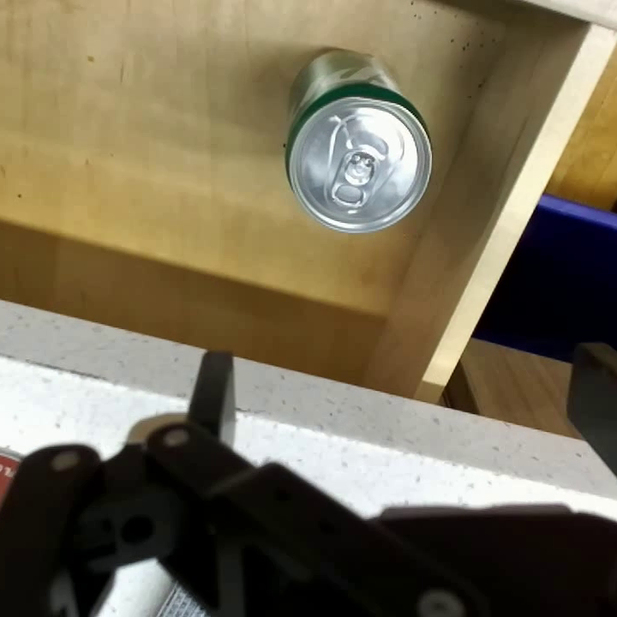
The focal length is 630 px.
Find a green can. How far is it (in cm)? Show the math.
Location: (357, 140)
Endpoints: (289, 137), (430, 147)
Size in pixels = sqrt((430 - 289)^2 + (147 - 137)^2) = 141 px
True size ≈ 5.1 cm
Depth = focal length * true size / size in pixels = 630 * 5.1 / 141 = 22.8 cm
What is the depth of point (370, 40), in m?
0.307
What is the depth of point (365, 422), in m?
0.245
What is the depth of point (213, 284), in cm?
37.7
